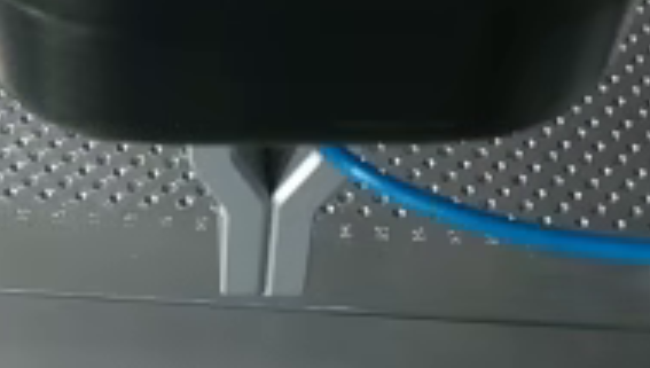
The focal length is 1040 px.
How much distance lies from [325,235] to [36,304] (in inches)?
6.37

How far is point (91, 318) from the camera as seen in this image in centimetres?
52.2

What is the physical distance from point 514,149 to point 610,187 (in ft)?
0.187

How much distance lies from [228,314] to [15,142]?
17.4 centimetres

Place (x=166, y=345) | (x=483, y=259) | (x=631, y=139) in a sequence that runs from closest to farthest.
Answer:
1. (x=166, y=345)
2. (x=483, y=259)
3. (x=631, y=139)

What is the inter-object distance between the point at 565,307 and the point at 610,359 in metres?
0.035

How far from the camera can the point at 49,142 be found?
0.602 m

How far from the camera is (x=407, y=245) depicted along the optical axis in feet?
1.905

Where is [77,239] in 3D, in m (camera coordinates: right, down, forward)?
(-0.134, 0.030, 0.555)

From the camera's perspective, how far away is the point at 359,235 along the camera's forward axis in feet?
1.904

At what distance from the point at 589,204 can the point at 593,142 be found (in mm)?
52

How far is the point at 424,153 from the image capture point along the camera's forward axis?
2.067 ft

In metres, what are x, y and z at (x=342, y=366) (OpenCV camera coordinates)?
(0.009, 0.091, 0.522)

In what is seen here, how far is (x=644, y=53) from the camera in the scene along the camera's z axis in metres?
0.712

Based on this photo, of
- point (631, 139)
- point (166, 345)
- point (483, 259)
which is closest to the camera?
point (166, 345)

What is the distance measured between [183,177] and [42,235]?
90 millimetres

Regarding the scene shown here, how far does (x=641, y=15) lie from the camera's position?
2.428 feet

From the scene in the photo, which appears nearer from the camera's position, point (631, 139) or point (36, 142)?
point (36, 142)

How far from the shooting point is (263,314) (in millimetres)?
536

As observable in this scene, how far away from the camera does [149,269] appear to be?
1.795 ft

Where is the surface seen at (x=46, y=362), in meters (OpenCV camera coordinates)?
(-0.137, 0.088, 0.500)

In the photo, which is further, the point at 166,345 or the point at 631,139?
the point at 631,139
